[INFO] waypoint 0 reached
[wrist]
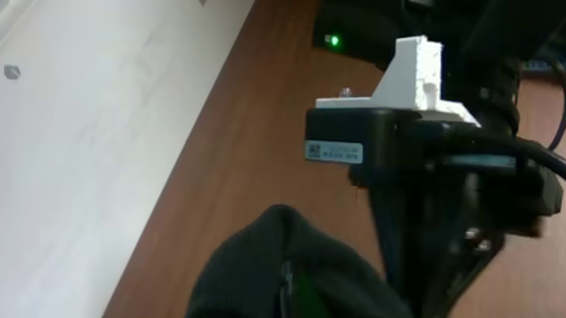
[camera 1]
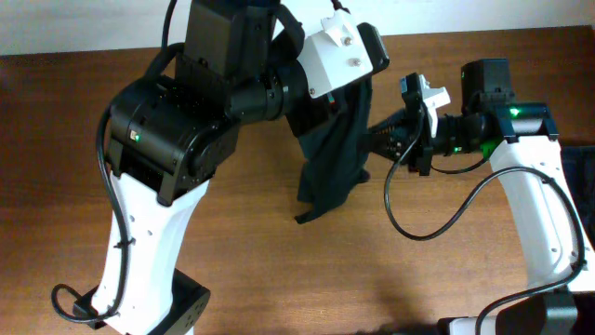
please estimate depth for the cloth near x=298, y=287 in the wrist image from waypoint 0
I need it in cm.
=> 7.9 cm
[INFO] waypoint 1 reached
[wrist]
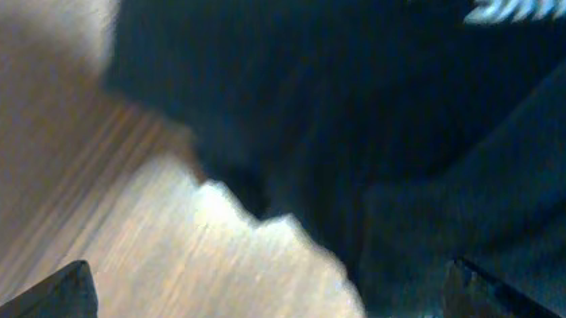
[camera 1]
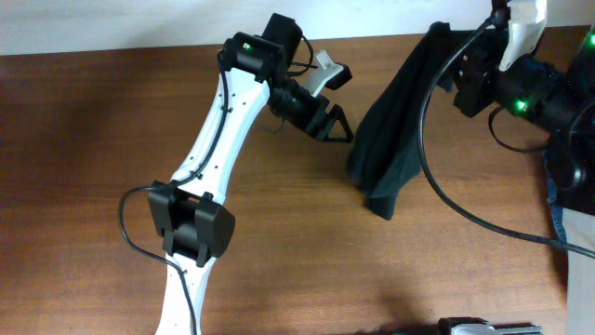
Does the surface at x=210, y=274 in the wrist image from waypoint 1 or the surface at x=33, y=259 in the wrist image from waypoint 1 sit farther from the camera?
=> the surface at x=210, y=274 in the wrist image from waypoint 1
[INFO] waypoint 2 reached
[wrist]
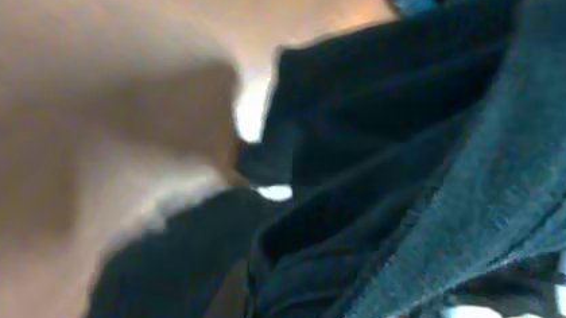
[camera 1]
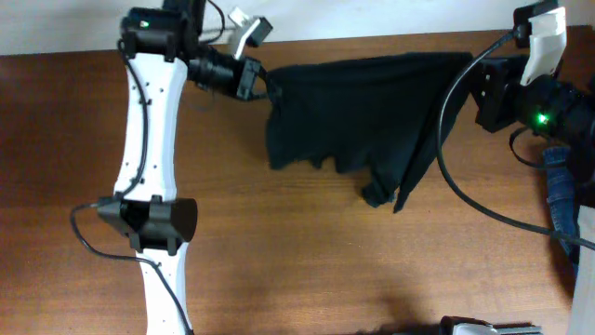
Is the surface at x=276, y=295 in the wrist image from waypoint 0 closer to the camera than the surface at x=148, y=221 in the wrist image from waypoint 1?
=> yes
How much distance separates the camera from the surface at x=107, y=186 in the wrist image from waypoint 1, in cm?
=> 28.0 cm
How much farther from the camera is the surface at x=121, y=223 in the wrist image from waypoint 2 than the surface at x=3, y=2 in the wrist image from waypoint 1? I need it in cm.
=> 11.7 cm
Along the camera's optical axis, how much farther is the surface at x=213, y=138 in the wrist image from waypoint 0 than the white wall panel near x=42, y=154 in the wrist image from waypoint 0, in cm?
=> 24.8 cm
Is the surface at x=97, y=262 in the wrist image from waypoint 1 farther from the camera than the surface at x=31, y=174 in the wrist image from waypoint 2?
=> no
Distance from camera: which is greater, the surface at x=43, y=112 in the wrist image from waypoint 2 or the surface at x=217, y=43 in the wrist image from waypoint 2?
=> the surface at x=217, y=43 in the wrist image from waypoint 2
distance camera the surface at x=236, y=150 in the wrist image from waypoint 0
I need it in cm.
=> 75.5 cm
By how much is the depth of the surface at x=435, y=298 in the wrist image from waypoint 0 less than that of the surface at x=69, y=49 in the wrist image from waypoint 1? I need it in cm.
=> 4.9 cm
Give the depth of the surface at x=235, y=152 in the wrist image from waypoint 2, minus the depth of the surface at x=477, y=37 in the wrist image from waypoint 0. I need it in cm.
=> 23.2 cm
